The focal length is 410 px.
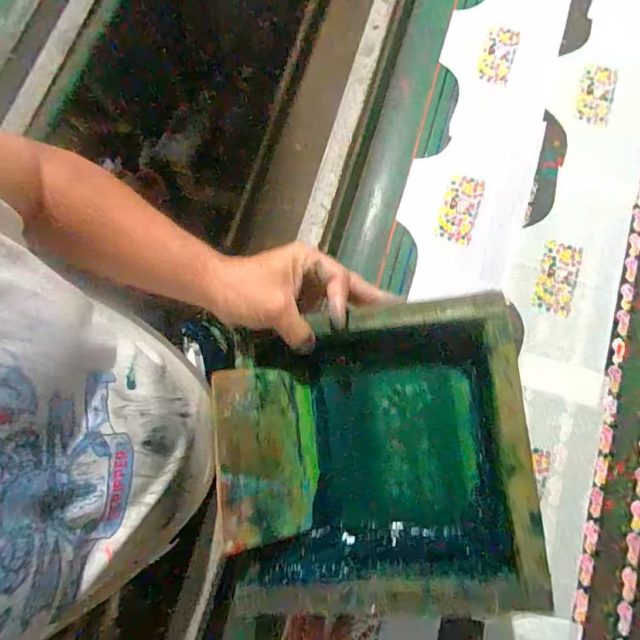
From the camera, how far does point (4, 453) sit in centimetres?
26.0

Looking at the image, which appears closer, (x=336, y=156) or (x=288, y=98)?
(x=336, y=156)

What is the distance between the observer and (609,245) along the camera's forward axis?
570 millimetres

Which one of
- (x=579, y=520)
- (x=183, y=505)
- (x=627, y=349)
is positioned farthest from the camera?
(x=627, y=349)

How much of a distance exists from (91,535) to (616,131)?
2.659 ft

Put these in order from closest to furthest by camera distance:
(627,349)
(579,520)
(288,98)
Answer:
(579,520)
(627,349)
(288,98)

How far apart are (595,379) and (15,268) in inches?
24.24

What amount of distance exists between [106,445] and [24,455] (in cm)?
6.9

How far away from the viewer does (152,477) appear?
1.213 feet

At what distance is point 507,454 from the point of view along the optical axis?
364 mm

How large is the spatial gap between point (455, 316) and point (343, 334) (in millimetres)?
100

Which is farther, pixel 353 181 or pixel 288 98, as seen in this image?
pixel 288 98

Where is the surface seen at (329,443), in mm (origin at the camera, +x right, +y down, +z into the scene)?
(9, 119, 399)

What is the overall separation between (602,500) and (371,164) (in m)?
0.528

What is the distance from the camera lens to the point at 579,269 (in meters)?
0.560

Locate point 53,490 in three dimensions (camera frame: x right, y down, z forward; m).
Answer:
(-0.192, 0.123, 0.299)

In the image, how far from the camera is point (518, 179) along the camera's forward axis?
0.589 metres

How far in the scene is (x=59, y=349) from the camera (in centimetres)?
30.2

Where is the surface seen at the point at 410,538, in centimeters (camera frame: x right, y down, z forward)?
(8.0, 19.3, 36.7)

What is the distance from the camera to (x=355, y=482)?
39.2 cm

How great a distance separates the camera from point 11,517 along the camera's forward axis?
0.264 metres

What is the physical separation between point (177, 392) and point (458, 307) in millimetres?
284

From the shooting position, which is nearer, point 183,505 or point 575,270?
point 183,505
